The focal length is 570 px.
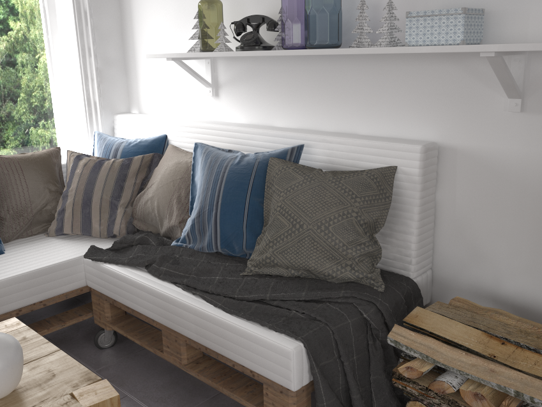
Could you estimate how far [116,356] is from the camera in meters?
2.44

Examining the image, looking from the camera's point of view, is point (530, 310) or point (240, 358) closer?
point (240, 358)

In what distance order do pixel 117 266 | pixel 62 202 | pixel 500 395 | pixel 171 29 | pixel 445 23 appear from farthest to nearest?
pixel 171 29
pixel 62 202
pixel 117 266
pixel 445 23
pixel 500 395

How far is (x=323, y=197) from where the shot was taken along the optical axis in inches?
77.6

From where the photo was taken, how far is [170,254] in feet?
7.51

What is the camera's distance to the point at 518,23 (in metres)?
1.78

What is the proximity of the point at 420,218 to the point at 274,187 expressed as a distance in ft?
1.78

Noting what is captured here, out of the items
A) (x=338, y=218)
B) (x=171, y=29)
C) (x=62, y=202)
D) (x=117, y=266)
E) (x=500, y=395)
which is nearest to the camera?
(x=500, y=395)

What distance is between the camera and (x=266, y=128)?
8.18ft

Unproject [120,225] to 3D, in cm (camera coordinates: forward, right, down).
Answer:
(258, -68, 10)

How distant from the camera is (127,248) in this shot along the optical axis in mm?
2399

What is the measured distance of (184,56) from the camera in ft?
8.25

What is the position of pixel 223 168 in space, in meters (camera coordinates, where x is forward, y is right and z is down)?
(2.27, -0.19, -0.14)

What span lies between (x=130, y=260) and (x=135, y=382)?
1.58 feet

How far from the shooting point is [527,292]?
193 cm

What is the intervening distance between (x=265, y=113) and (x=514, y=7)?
117 cm

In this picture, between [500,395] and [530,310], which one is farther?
[530,310]

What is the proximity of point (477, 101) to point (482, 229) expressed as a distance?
1.46ft

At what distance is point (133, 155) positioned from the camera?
2919mm

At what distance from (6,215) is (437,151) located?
192 centimetres

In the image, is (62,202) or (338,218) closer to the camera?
(338,218)

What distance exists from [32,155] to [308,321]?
1777mm

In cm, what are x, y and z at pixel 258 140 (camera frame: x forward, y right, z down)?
(251, -5, -28)
